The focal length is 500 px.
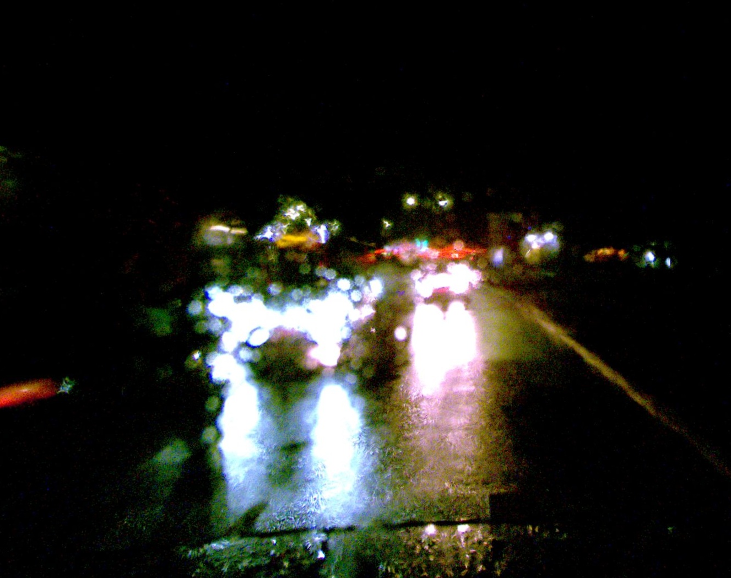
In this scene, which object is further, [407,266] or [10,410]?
[407,266]

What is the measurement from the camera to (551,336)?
33.8ft

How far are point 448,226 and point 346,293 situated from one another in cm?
6140

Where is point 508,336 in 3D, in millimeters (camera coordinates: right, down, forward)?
(3118, 1057, 10693)

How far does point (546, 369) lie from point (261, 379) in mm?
4454

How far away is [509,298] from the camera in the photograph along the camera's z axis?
19.3m

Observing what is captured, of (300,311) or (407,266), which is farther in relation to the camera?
(407,266)

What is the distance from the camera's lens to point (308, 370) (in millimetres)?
8690

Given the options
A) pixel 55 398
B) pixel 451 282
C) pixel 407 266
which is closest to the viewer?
pixel 55 398

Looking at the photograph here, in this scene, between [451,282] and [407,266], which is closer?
[451,282]

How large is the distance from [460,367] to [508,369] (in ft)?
2.49

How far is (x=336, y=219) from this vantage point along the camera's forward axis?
7666cm

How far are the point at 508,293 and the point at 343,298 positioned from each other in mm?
13016

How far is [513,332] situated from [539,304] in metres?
4.79

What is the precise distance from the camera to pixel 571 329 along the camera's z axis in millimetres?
10036

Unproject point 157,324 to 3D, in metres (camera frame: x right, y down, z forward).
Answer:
(-1.61, 0.28, 4.60)

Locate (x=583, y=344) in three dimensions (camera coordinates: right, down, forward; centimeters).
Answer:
(383, 100, 834)

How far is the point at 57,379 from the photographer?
10.6 ft

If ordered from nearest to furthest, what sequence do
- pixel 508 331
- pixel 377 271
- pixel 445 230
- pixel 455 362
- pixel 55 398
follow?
pixel 55 398
pixel 455 362
pixel 508 331
pixel 377 271
pixel 445 230

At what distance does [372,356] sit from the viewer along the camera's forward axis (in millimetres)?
9474

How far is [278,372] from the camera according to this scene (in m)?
8.64

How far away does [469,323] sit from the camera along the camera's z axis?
13.3 metres

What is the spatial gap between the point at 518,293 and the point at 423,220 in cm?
5789
